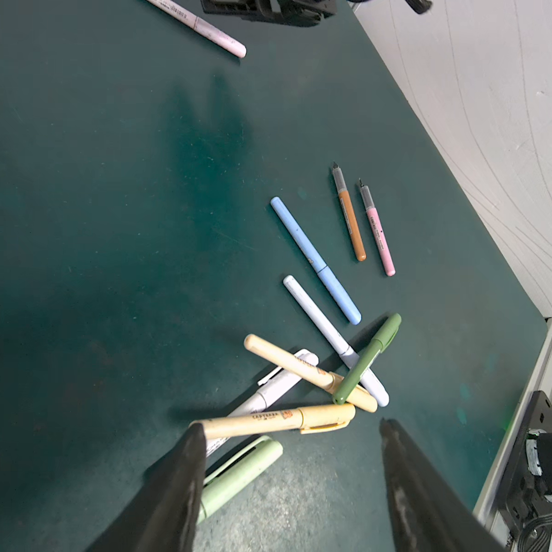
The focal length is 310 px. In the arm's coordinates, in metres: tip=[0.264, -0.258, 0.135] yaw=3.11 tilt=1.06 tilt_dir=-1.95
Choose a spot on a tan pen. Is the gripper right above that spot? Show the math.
Tan pen: pixel (276, 423)
Going straight down, the gripper lands at: (179, 446)
Offset right in the picture ≈ 0.056 m
Offset up in the picture ≈ 0.012 m
Picture right, in the arm's axes = (cos(yaw), sin(yaw)) = (cos(3.11), sin(3.11)) = (-1.000, 0.032)
Picture up, in the arm's axes = (-sin(yaw), cos(yaw)) = (-0.032, -1.000)
Move = offset right × picture right + offset up × picture up = 0.056 × (-1.000, 0.032) + 0.012 × (-0.032, -1.000) = (-0.056, -0.010) m
Goal = tip + move = (0.264, -0.258) + (-0.056, -0.010) = (0.208, -0.268) m
Distance to move = √((-0.056)² + (-0.010)²) = 0.057 m
Lined up (within 0.02 m)? 0.057 ≥ 0.02, so no
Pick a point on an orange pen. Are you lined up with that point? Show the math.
Orange pen: pixel (351, 224)
Going straight down, the gripper lands at: (179, 446)
Offset right in the picture ≈ 0.153 m
Offset up in the picture ≈ 0.204 m
Picture right, in the arm's axes = (cos(yaw), sin(yaw)) = (cos(3.11), sin(3.11)) = (-1.000, 0.032)
Picture up, in the arm's axes = (-sin(yaw), cos(yaw)) = (-0.032, -1.000)
Move = offset right × picture right + offset up × picture up = 0.153 × (-1.000, 0.032) + 0.204 × (-0.032, -1.000) = (-0.160, -0.199) m
Goal = tip + move = (0.264, -0.258) + (-0.160, -0.199) = (0.104, -0.457) m
Distance to move = √((-0.160)² + (-0.199)²) = 0.255 m
Lined up (within 0.02 m)? 0.255 ≥ 0.02, so no
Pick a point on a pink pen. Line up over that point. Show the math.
Pink pen: pixel (380, 239)
Going straight down, the gripper lands at: (179, 446)
Offset right in the picture ≈ 0.196 m
Offset up in the picture ≈ 0.199 m
Picture right, in the arm's axes = (cos(yaw), sin(yaw)) = (cos(3.11), sin(3.11)) = (-1.000, 0.032)
Picture up, in the arm's axes = (-sin(yaw), cos(yaw)) = (-0.032, -1.000)
Move = offset right × picture right + offset up × picture up = 0.196 × (-1.000, 0.032) + 0.199 × (-0.032, -1.000) = (-0.202, -0.193) m
Goal = tip + move = (0.264, -0.258) + (-0.202, -0.193) = (0.062, -0.451) m
Distance to move = √((-0.202)² + (-0.193)²) = 0.279 m
Lined up before moving (within 0.02 m)? 0.279 ≥ 0.02, so no
